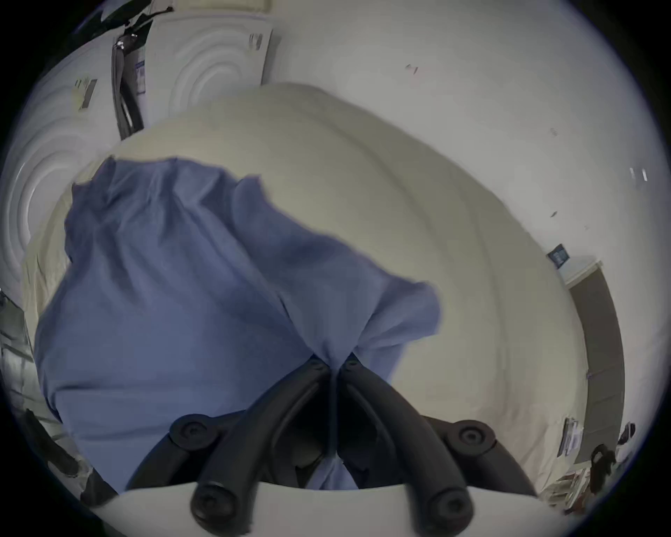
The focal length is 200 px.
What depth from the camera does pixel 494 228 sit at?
428 mm

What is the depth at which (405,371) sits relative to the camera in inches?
6.51

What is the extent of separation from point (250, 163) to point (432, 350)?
0.325m

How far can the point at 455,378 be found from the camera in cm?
17.6

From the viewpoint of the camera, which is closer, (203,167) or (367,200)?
(203,167)

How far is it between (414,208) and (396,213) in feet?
0.162

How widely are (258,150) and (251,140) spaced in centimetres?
4.1

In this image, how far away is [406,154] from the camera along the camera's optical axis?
17.36 inches

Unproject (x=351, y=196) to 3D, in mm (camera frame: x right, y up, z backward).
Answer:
(20, 99, -258)

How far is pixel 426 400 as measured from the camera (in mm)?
156

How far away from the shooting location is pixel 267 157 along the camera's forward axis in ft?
0.823

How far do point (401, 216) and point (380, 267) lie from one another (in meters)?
0.113

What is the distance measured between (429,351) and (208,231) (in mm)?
248

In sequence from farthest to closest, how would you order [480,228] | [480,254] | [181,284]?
[480,228], [480,254], [181,284]

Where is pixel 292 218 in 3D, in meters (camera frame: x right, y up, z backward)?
(-0.045, 0.053, -0.197)

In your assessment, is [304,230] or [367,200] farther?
[367,200]

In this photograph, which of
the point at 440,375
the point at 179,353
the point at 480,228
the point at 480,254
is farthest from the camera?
the point at 480,228

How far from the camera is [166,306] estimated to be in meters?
0.129

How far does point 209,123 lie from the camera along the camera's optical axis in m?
0.266

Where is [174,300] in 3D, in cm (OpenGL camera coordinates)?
(-13.9, -2.7, -13.3)

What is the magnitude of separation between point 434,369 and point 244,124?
1.605 ft

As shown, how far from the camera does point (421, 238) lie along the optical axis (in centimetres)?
26.4
